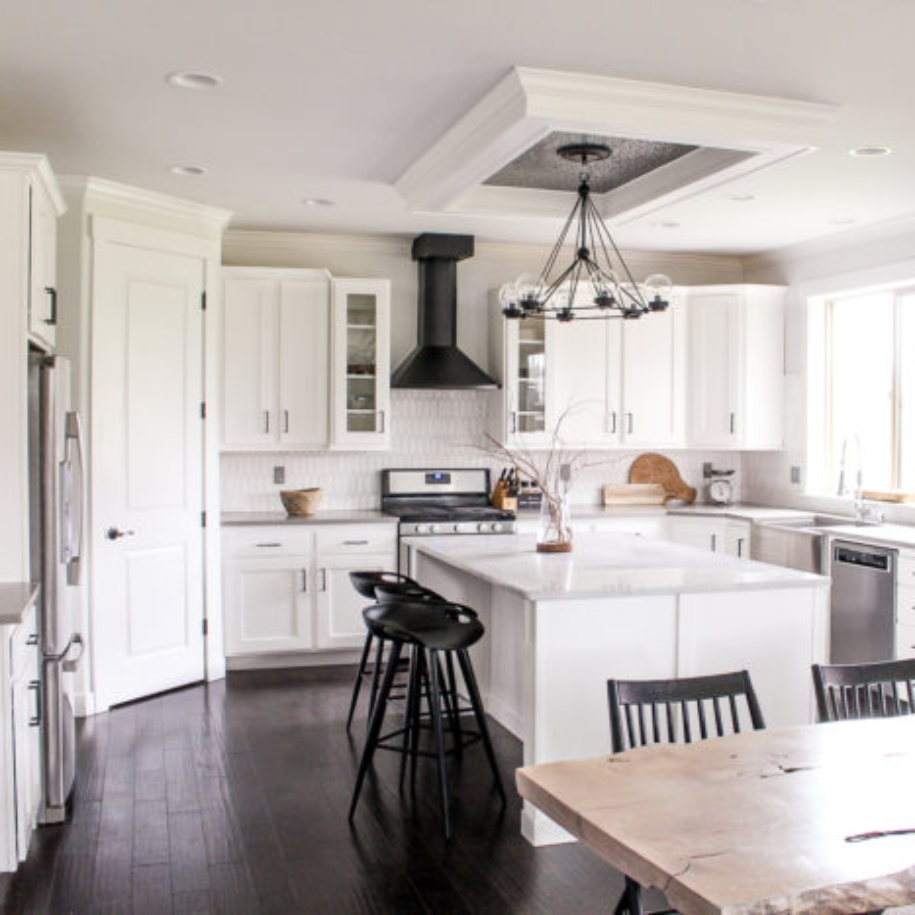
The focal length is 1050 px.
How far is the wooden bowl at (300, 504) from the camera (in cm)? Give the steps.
Opposite edges: (279, 496), (321, 496)
Actual size ≈ 25.9 cm
Apparent size = 321 − 279 = 42 px
Distance = focal length × actual size / apparent size = 1050 × 25.9 / 42 = 647.5 cm
